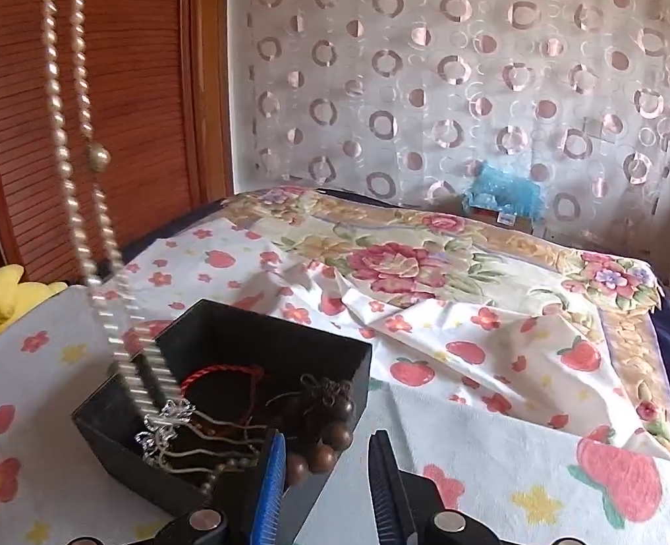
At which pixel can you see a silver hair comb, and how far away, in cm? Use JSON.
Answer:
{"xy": [165, 433], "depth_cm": 21.9}

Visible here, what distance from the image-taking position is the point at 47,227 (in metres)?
0.798

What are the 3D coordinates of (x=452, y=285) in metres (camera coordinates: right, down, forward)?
(0.287, 0.027, 0.968)

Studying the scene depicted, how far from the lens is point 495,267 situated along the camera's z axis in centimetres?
105.9

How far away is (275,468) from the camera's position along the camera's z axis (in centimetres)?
9.0

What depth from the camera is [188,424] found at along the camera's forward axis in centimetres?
22.8

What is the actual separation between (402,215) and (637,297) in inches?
31.07

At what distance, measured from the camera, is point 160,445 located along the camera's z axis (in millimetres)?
209

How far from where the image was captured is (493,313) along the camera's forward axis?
85.5cm

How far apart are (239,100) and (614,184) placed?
6.499 ft

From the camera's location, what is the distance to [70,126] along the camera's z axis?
0.799 m

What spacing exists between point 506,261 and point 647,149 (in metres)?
1.152

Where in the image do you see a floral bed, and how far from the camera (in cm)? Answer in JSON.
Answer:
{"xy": [428, 267], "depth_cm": 105.4}

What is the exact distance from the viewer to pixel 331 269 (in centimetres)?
96.0

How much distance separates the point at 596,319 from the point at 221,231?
102.3 centimetres

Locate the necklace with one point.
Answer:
(98, 159)

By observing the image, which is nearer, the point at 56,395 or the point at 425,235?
the point at 56,395

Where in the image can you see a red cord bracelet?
[223,373]

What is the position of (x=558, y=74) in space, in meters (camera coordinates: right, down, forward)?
(0.998, -0.949, 1.486)

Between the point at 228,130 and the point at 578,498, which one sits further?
the point at 228,130

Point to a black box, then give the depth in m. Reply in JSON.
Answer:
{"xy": [321, 353], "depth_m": 0.243}

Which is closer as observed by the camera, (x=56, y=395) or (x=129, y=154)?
(x=56, y=395)

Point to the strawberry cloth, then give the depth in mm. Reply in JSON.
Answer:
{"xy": [494, 480], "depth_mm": 206}
